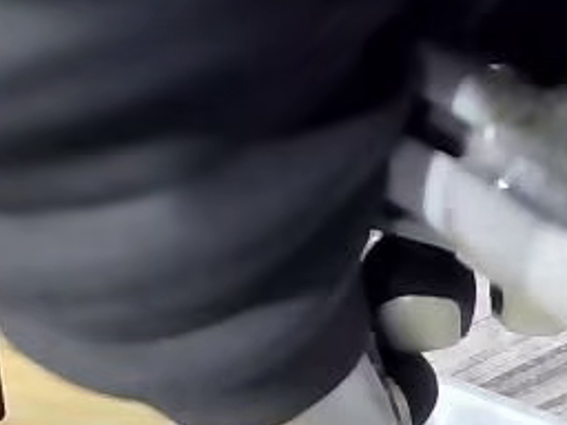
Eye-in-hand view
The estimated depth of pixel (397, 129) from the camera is 7.6 cm.
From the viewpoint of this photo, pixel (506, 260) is 7.1 cm away.
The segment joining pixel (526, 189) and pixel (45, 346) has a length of 6.0 cm.
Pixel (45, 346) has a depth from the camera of 8.6 cm.
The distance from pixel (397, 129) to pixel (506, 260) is 1.9 cm.
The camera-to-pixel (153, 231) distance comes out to 7.0 cm.
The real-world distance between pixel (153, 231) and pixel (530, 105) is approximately 4.2 cm.
